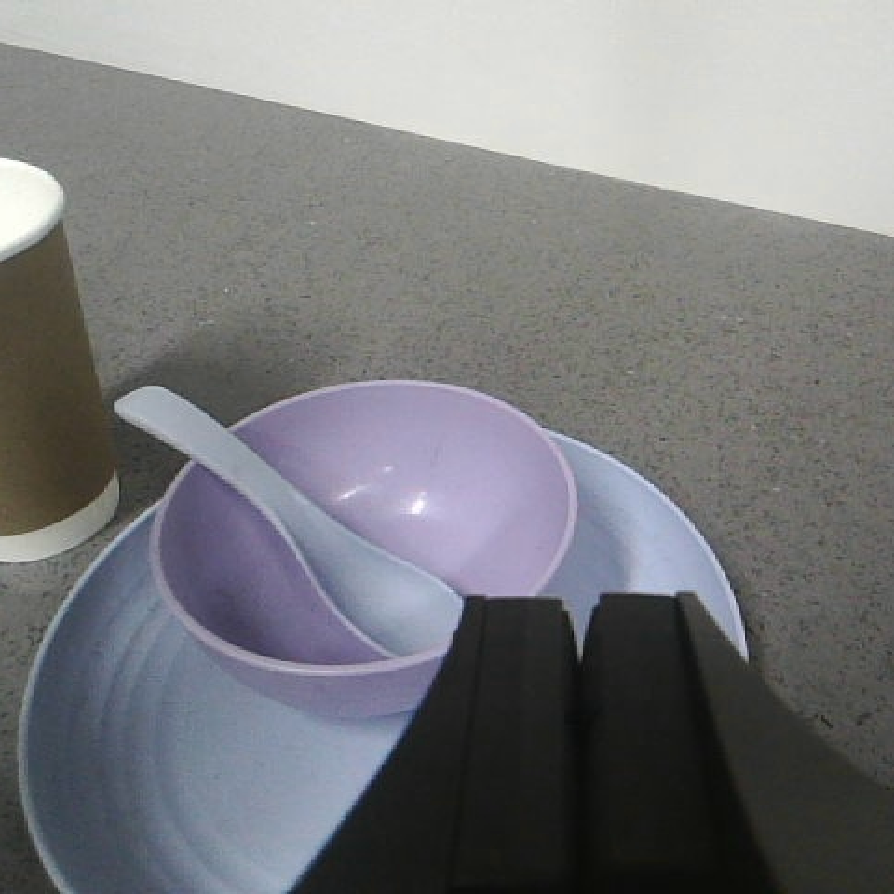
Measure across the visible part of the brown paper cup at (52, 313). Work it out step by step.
Real size ≈ 14.4 cm
Edge pixels: (52, 176), (52, 555)
Size in the image = 555 - 176 = 379 px
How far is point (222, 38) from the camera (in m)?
0.72
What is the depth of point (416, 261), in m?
0.55
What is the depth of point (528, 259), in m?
0.56
